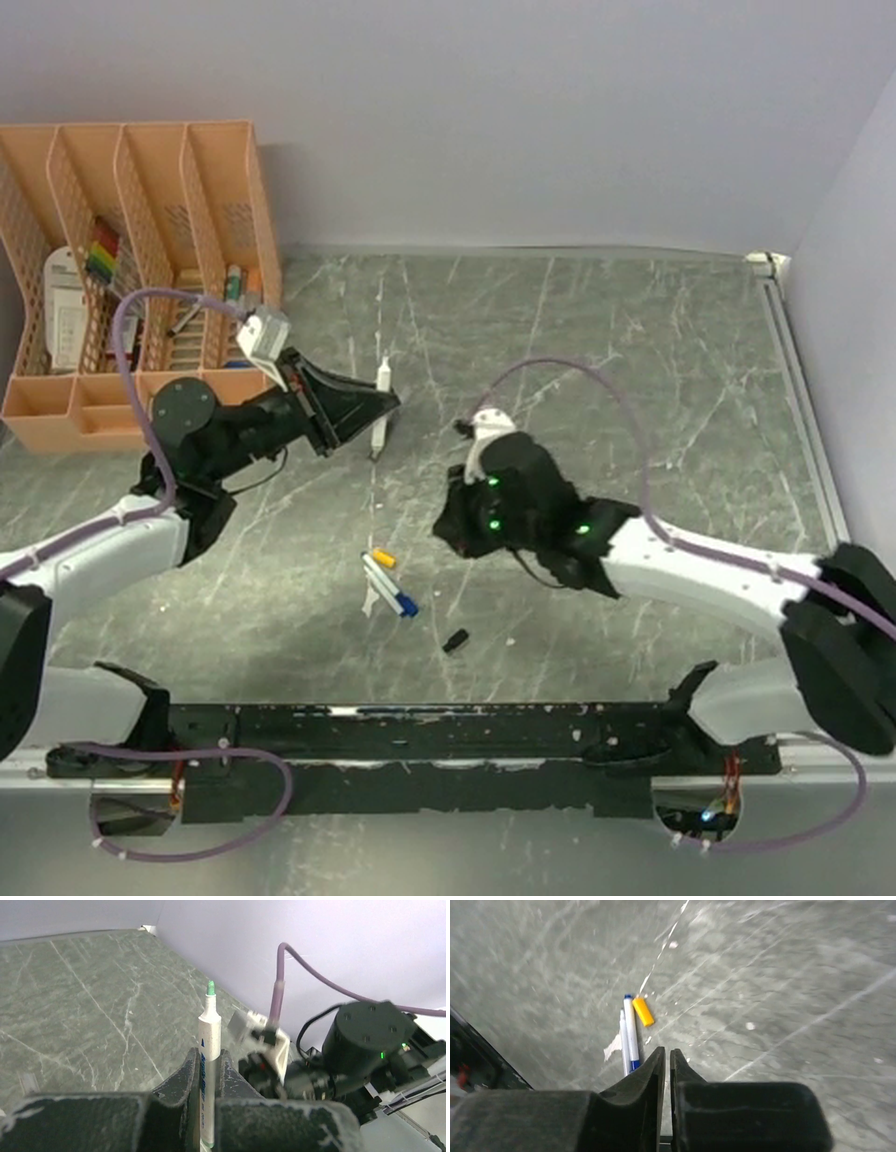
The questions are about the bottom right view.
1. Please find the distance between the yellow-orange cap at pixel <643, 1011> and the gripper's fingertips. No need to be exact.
10 centimeters
